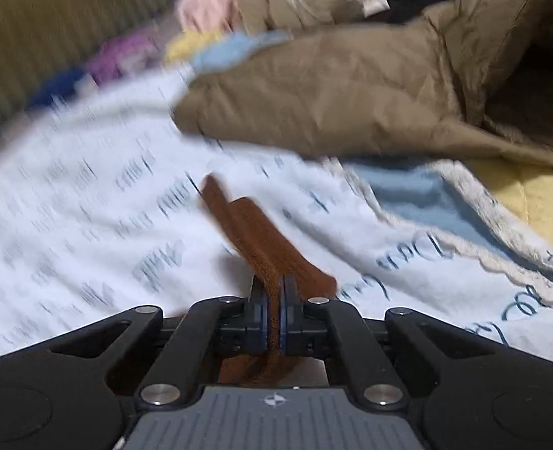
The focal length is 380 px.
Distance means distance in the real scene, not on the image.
Estimate the distance that separates the spot at pixel (102, 433) and the spot at pixel (198, 178). No need to be exact.
9 inches.

please estimate depth for the spot at pixel (329, 192)
No need to be exact.
9 inches.

I need the depth offset of the spot at pixel (508, 256) relative to the spot at pixel (102, 433), please. No need to be exact.
5 inches.

which one closer to camera, the spot at pixel (90, 142) or the spot at pixel (40, 206)?
The spot at pixel (40, 206).

what depth is the spot at pixel (198, 178) at
No need to be exact.
10 inches.

depth of the spot at pixel (391, 75)
No need to be exact.
10 inches.

Quick check: how far is the spot at pixel (90, 142) from the spot at pixel (391, 75)? No need to be exact.
14 inches.

Any idea how far the spot at pixel (40, 206) is from the spot at pixel (329, 192)? No need to be exact.
12 inches.

